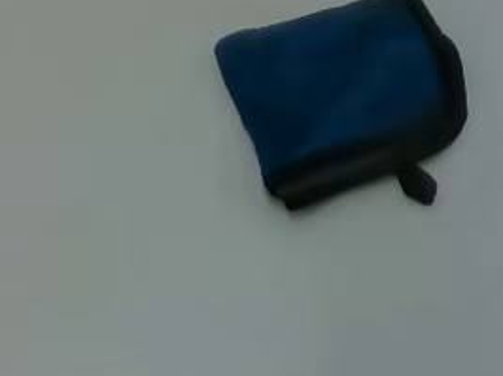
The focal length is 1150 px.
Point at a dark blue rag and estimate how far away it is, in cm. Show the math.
Pixel: (348, 93)
Edges: (252, 139), (464, 83)
Span in the image = sqrt((464 - 252)^2 + (139 - 83)^2) = 219 px
True span: about 11.2 cm
Distance = focal length * true span / span in the image = 1150 * 11.2 / 219 = 58.8 cm
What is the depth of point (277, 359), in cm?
51.6
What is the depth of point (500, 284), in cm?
53.1
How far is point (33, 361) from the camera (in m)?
0.52
